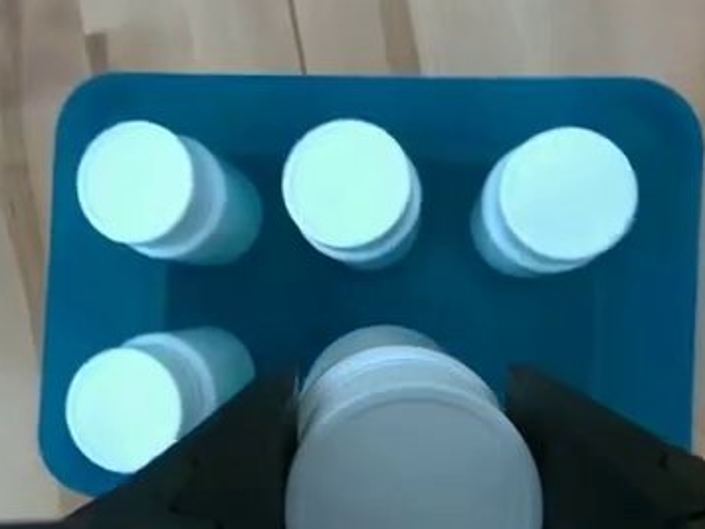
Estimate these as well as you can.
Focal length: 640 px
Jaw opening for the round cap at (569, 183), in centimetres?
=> 3.5 centimetres
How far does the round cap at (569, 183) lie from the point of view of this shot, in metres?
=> 0.170 metres
